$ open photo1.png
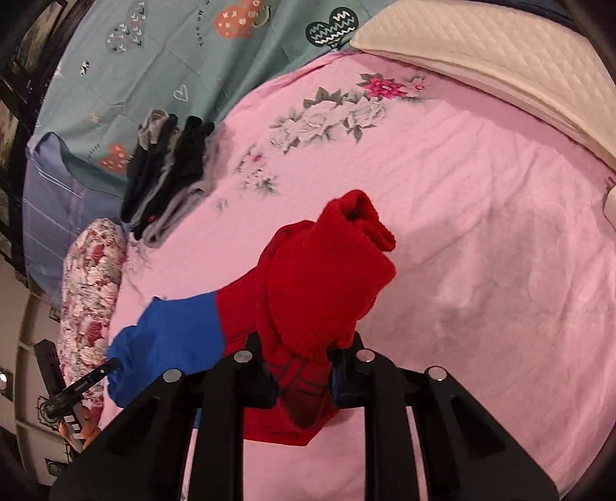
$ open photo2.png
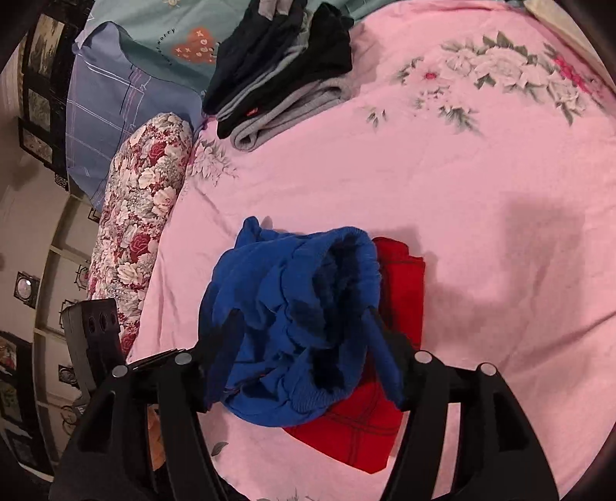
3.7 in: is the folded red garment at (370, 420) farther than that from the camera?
Yes
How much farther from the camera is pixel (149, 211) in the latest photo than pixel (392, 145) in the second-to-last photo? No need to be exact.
12 in
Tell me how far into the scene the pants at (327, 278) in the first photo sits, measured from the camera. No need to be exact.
3 in
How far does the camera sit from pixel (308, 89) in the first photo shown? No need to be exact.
16 in
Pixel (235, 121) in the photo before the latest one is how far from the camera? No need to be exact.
19 in
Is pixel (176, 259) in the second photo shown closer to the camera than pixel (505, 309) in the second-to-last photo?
No
